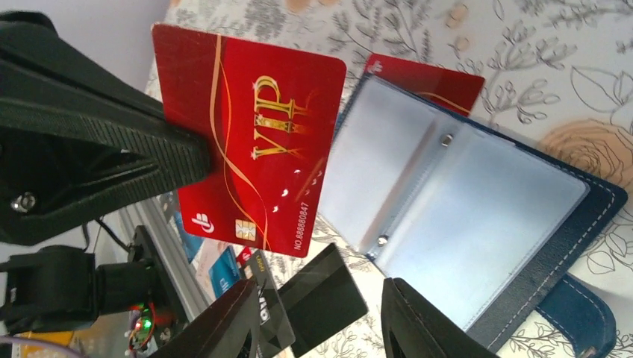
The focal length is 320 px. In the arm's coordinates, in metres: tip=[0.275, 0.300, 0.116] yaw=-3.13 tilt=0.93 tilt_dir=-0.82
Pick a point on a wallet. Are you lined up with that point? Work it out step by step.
Wallet: pixel (473, 216)
Spot straight below the gripper: (453, 272)
Offset right in the image ≈ 0.012 m
Offset up in the image ≈ 0.028 m
Image right, in the arm's axes = (cos(yaw), sin(yaw)) = (cos(-3.13), sin(-3.13)) = (-1.000, -0.012)
Image up, in the arm's axes = (-sin(yaw), cos(yaw)) = (0.012, -1.000)
Move = offset right · image right + offset up · image up = 0.012 · (-1.000, -0.012) + 0.028 · (0.012, -1.000) = (-0.012, -0.028) m
New position = tip + move = (0.275, 0.300) + (-0.012, -0.028) = (0.263, 0.272) m
Distance to move = √((-0.012)² + (-0.028)²) = 0.030 m
Lined up (within 0.02 m)? 0.030 ≥ 0.02, so no
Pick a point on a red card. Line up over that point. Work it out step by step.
Red card: pixel (251, 92)
Spot straight below the gripper: (453, 272)
Offset right in the image ≈ -0.005 m
Offset up in the image ≈ 0.059 m
Image right, in the arm's axes = (cos(yaw), sin(yaw)) = (cos(-3.13), sin(-3.13)) = (-1.000, -0.012)
Image up, in the arm's axes = (-sin(yaw), cos(yaw)) = (0.012, -1.000)
Move = offset right · image right + offset up · image up = -0.005 · (-1.000, -0.012) + 0.059 · (0.012, -1.000) = (0.006, -0.059) m
New position = tip + move = (0.275, 0.300) + (0.006, -0.059) = (0.281, 0.241) m
Distance to move = √(0.006² + (-0.059)²) = 0.059 m
Lined up already (within 0.02 m)? 0.059 ≥ 0.02, so no
